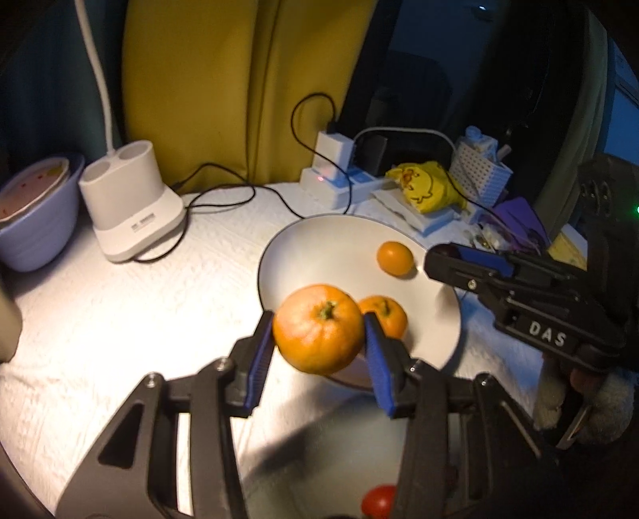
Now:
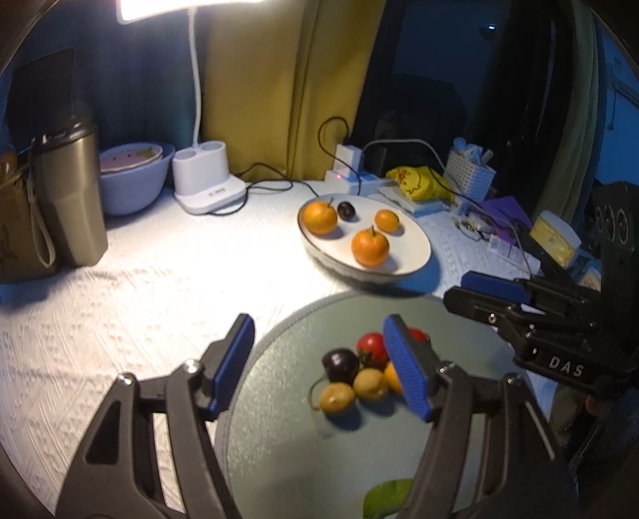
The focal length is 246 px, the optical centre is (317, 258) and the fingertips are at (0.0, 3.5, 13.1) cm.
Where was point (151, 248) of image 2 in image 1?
[65, 331]
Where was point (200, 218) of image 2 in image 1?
[122, 268]
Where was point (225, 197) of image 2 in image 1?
[153, 230]
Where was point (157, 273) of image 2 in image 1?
[72, 384]
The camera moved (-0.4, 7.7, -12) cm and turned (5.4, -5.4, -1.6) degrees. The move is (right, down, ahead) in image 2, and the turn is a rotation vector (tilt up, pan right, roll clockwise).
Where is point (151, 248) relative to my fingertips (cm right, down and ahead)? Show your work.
Match in image 1: (65, 331)
Lens distortion: too large to triangulate
Estimated depth ≈ 24.2 cm
Right of the camera ≈ -19.6 cm
Down from the camera ≈ -1.1 cm
From the fingertips = (right, down, depth) − fingertips = (-19.6, -1.1, 24.2) − (0.0, 3.5, 13.1) = (-19.6, -4.6, 11.1) cm
Between the fingers? no
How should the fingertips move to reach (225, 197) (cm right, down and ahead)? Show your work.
Match in image 1: (153, 230)
Lens distortion: noticeable, but triangulation still works here
Without the rotation = (153, 230) rotated by (-5.4, 5.4, 1.6) degrees = (186, 250)
Disparity in y = 250 − 197 = 53 px
Pixels from centre = 250 − 258 = -8 px
Depth = (focal length × move down − pixels from centre × move ahead) ÷ disparity = (246 × 7.7 − (-8) × (-12)) ÷ 53 = (1894.2 − 96) ÷ 53 = 1798.2 ÷ 53 = 33.9 cm
Right of the camera ≈ -13.7 cm
Down from the camera ≈ -9.1 cm
From the fingertips = (right, down, depth) − fingertips = (-13.7, -9.1, 33.9) − (0.0, 3.5, 13.1) = (-13.7, -12.6, 20.8) cm
Between the fingers? no
